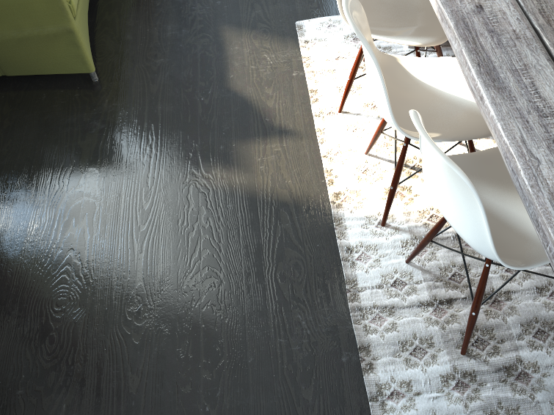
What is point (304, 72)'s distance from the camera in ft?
10.0

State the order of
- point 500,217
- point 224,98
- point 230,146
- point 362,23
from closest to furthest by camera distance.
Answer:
point 500,217 < point 362,23 < point 230,146 < point 224,98

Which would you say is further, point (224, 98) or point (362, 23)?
point (224, 98)

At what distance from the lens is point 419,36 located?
2.45 m

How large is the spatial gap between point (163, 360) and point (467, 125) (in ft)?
4.09

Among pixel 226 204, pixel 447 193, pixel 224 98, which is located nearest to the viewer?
pixel 447 193

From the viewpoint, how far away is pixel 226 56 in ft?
10.5

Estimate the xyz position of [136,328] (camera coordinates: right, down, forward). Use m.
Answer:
(-0.47, 0.40, 2.20)

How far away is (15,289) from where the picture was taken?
92.7 inches

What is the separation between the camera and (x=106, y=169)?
2.73 metres

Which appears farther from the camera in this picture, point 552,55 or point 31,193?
point 31,193

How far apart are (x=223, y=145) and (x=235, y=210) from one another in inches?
14.8

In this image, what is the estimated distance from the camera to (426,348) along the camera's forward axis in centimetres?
204

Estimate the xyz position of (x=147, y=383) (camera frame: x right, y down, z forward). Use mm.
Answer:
(-403, 550, 2060)

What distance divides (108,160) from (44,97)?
60cm

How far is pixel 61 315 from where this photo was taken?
2.26m

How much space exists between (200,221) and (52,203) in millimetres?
618

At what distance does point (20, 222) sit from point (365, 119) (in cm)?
146

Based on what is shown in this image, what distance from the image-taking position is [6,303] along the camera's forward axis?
2.32 m

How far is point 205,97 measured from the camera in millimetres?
2997

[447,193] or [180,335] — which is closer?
[447,193]

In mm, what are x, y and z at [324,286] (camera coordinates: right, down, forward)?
(165, 272, 2242)

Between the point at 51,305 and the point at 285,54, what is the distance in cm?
162
